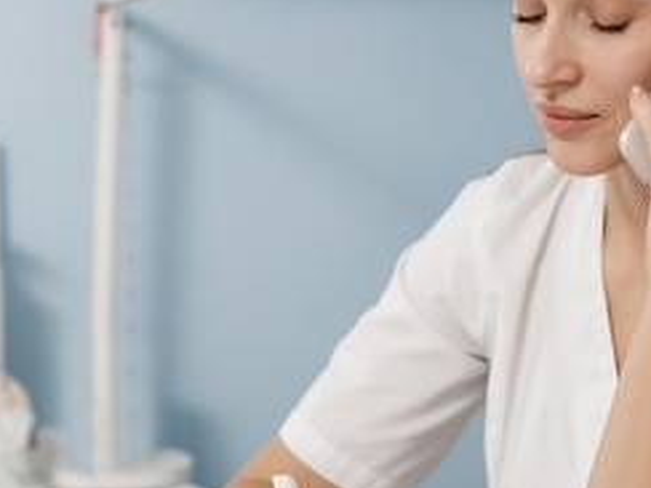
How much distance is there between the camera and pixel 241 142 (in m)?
2.28

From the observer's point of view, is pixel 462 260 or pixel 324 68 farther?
pixel 324 68

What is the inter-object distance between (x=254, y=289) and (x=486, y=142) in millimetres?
311

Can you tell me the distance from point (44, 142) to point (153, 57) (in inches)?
5.4

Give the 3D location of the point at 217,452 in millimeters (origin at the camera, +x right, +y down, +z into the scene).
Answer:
(-112, 216, 2321)

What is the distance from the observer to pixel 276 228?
231cm

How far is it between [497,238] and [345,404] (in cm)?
18

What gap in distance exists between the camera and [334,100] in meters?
2.32

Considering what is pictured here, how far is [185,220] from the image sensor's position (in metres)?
2.27

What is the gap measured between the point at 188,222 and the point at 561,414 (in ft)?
2.43

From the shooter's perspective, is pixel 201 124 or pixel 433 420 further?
pixel 201 124

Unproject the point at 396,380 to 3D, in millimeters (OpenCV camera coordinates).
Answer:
(55, 107, 1744)

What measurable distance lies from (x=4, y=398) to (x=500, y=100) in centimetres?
66

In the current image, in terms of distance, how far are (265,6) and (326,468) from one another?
26.2 inches

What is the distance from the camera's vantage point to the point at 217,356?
7.58ft

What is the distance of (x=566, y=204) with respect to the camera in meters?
1.70

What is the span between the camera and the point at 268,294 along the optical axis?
7.63ft

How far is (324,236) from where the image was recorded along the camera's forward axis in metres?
2.34

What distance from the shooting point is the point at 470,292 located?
1.72 meters

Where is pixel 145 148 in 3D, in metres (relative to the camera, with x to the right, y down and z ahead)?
(-0.18, -0.10, 2.25)

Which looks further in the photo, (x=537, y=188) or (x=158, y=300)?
(x=158, y=300)
